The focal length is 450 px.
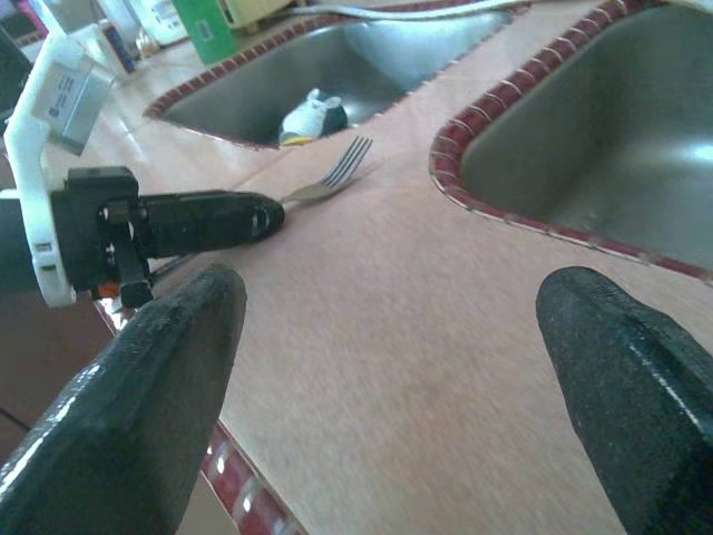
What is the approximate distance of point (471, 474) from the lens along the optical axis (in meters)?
0.124

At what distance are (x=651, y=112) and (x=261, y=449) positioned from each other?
1.430 ft

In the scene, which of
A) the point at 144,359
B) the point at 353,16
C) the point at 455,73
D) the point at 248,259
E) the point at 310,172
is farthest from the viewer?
the point at 353,16

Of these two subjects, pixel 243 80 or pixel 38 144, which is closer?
pixel 38 144

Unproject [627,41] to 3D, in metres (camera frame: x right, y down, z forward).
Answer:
(0.224, -0.179, 0.368)

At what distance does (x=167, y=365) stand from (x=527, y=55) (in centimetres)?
35.2

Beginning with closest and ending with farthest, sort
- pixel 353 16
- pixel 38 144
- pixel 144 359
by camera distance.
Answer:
1. pixel 144 359
2. pixel 38 144
3. pixel 353 16

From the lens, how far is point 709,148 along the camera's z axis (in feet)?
1.292

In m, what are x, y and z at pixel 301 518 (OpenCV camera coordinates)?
(-0.016, 0.075, 0.130)

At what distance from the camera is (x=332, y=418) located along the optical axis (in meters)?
0.152

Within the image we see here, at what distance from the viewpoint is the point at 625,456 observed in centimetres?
7.1

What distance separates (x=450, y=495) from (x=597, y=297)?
7.3 centimetres

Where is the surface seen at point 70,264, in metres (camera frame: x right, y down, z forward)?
(-0.118, 0.002, 0.185)

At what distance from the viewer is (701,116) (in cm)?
38.7

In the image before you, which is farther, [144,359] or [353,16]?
[353,16]

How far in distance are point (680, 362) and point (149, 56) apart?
1.035 m

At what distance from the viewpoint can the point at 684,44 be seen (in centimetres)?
36.1

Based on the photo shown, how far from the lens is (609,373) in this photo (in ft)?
0.240

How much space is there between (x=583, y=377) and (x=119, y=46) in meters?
0.855

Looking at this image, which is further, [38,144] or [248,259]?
[248,259]

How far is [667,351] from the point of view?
0.215 ft

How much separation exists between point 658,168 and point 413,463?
411 millimetres

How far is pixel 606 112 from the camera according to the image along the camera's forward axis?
394 millimetres
